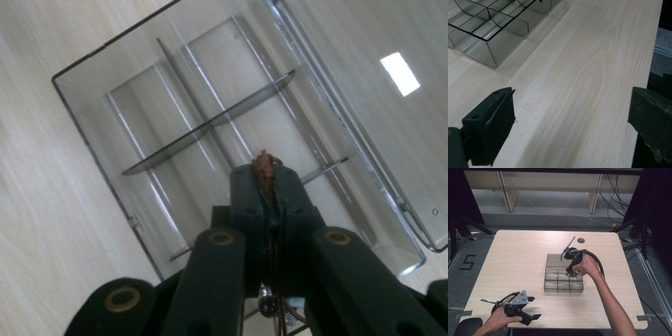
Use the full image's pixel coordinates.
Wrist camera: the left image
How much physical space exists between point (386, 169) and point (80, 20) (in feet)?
0.765

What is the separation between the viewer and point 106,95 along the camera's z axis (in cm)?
21.2

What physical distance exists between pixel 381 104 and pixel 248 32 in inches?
3.90

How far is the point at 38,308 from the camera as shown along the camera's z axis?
0.215 m

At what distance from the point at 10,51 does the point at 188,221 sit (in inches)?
7.00

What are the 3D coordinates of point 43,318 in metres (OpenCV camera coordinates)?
(-0.125, 0.105, 0.214)

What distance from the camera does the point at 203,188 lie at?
204mm

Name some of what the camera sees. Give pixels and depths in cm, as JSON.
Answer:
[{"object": "hinged lid", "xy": [426, 105], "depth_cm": 19.0}]

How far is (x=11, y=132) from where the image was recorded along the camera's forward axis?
220 mm

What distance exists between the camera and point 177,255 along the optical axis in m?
0.205

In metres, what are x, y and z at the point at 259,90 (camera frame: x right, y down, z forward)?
(0.022, -0.047, 0.185)

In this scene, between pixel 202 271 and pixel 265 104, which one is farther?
pixel 265 104

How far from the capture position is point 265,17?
0.202 metres

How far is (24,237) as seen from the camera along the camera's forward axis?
0.712 feet

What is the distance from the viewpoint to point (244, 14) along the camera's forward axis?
0.204 m

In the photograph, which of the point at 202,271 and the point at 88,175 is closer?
the point at 202,271

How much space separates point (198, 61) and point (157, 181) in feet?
0.282

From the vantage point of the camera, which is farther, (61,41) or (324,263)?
(61,41)
